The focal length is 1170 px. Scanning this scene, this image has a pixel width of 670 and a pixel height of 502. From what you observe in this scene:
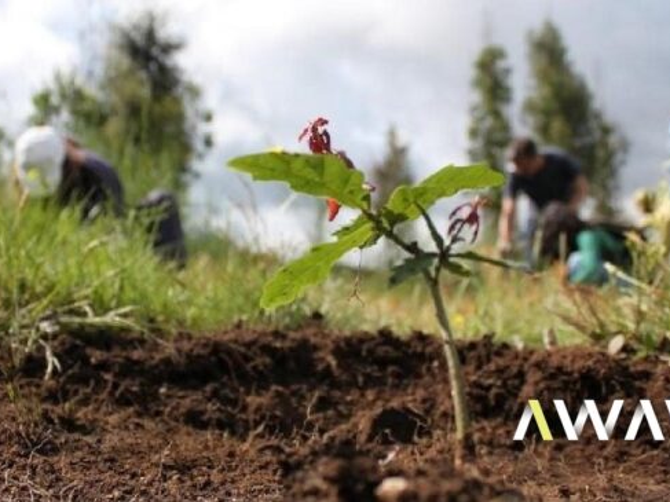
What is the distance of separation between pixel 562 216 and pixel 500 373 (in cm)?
397

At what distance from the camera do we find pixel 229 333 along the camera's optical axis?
282 cm

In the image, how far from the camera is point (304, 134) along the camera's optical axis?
4.87 feet

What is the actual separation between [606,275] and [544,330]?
2.29 m

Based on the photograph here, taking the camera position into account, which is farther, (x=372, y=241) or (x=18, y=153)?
(x=18, y=153)

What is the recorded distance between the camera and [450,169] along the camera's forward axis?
1359 millimetres

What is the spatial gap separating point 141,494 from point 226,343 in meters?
1.01

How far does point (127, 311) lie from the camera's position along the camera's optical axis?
2.98 metres

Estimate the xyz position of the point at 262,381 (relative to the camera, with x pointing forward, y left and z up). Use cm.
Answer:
(264, 16, -30)

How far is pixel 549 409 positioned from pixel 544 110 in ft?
62.1

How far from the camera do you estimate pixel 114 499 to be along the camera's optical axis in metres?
1.68

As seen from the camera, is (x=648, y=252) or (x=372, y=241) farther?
(x=648, y=252)

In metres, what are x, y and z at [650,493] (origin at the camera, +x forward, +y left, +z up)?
(1.75, -0.47, -0.36)

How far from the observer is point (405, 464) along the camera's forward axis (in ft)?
5.81

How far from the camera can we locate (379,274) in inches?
271

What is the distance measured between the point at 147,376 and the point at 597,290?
1.55m

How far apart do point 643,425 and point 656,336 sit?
1.95 ft

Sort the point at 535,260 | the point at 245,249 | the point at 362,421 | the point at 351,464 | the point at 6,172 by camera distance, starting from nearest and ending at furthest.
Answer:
the point at 351,464
the point at 362,421
the point at 245,249
the point at 535,260
the point at 6,172

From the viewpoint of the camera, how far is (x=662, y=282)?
10.8 feet

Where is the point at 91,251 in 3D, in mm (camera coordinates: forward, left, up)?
(3355, 701, 0)

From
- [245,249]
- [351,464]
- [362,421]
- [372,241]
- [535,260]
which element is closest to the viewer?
[351,464]

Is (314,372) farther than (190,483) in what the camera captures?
Yes

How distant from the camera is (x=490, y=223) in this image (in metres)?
10.2
